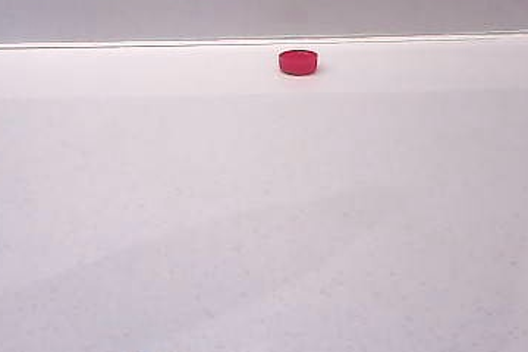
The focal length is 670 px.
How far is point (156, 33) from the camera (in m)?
0.630
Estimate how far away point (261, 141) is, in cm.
44.0
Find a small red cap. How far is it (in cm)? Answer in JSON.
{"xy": [299, 62], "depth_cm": 55.5}
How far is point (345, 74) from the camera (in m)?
0.553
